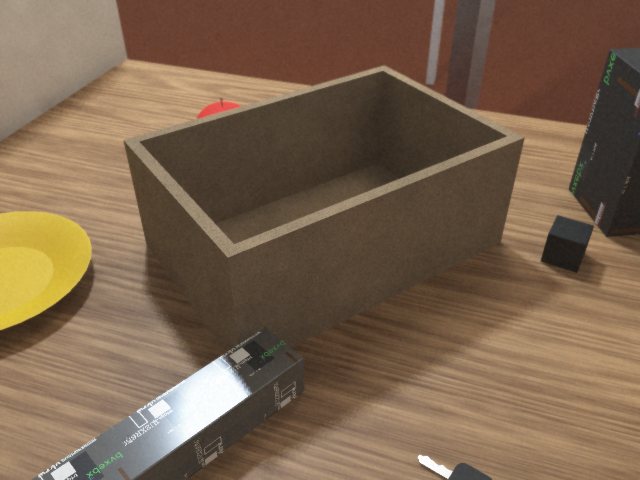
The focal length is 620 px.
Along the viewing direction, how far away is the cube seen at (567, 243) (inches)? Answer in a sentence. The camera is 22.9in from the cube seen at (567, 243).
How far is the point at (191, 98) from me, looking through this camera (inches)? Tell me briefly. Estimated at 35.3in.
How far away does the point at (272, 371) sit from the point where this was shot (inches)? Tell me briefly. About 17.7in.
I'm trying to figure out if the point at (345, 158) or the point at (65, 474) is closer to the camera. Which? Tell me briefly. Going with the point at (65, 474).
